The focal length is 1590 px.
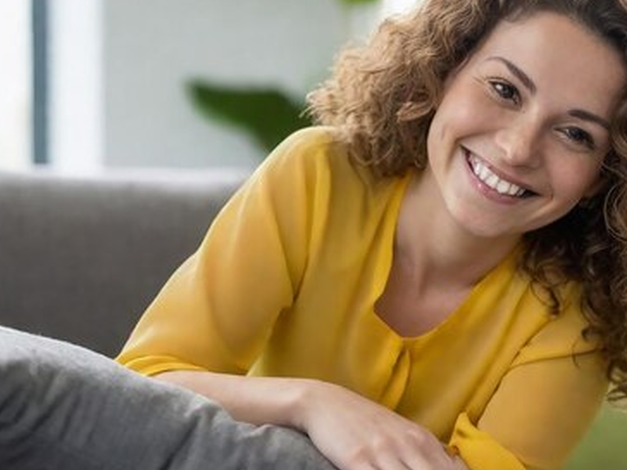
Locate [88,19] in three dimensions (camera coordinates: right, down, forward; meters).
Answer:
(-0.43, -0.41, 3.04)

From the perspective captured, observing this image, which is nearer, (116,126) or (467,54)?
(467,54)

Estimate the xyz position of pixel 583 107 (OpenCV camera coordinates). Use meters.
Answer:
(0.29, -0.14, 1.68)

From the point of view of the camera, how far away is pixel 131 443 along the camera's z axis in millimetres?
1399

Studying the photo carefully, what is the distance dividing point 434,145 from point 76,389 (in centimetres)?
56

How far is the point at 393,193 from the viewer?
189 cm

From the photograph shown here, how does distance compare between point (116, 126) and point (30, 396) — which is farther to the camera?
point (116, 126)

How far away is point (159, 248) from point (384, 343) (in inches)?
21.0

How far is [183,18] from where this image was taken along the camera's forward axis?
3041 millimetres

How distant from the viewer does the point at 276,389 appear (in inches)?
63.3

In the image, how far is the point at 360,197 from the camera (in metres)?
1.87

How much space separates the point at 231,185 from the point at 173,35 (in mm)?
750

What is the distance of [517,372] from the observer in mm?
1796

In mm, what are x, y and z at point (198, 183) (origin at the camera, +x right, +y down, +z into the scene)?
(-169, -76, 2357)

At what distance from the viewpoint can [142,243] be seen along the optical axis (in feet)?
7.41

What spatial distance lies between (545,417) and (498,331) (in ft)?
0.43

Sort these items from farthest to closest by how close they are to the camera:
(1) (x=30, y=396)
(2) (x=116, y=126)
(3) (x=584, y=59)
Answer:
(2) (x=116, y=126), (3) (x=584, y=59), (1) (x=30, y=396)

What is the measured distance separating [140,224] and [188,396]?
0.83 metres

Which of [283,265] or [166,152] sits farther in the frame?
[166,152]

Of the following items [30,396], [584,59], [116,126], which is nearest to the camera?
[30,396]

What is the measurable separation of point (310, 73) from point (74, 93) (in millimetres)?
463

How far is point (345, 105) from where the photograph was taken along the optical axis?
193 cm

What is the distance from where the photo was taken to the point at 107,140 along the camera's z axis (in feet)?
9.98
